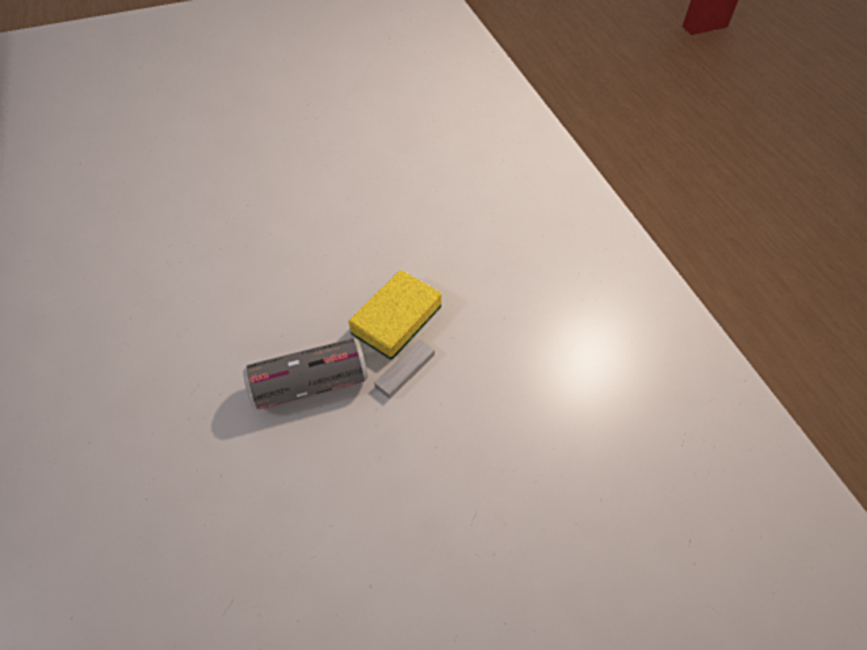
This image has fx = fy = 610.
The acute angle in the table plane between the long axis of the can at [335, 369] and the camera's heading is 73 degrees.
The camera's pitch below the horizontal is 54 degrees.
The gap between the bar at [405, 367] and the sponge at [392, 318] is 1.0 cm.
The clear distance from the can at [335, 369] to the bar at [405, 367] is 0.9 cm.
